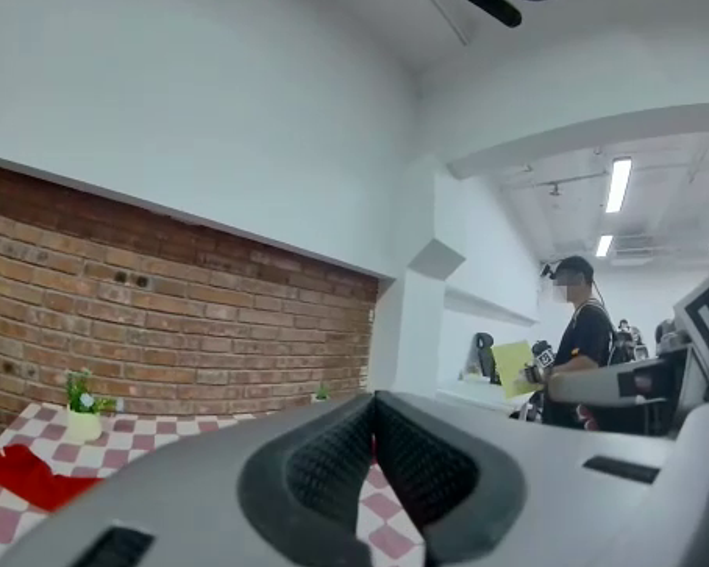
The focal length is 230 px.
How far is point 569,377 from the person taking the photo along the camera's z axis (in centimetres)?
15.4

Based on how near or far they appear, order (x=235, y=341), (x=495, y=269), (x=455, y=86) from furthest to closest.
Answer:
(x=495, y=269), (x=455, y=86), (x=235, y=341)

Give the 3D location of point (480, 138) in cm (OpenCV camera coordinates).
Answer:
(68.8, -80.9, 108.3)

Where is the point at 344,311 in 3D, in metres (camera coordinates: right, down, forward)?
(-0.051, 0.141, 1.177)

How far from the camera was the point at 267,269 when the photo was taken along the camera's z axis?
92.6 centimetres

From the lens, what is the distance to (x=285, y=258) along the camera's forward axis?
0.97 metres

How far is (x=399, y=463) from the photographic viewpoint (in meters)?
0.09

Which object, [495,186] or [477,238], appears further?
[495,186]

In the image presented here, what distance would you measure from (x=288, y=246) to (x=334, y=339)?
51.7cm

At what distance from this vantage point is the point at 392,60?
131.6 cm

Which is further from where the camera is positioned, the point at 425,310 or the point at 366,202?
the point at 425,310

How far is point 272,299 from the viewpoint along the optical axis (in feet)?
3.07

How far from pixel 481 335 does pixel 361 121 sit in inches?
89.34

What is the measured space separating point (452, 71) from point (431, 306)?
1.70 metres

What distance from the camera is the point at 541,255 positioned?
4.51 meters

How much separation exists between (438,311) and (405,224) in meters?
0.57

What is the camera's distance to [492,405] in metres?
1.15

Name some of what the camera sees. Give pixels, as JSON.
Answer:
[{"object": "red sleeve", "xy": [24, 480]}]
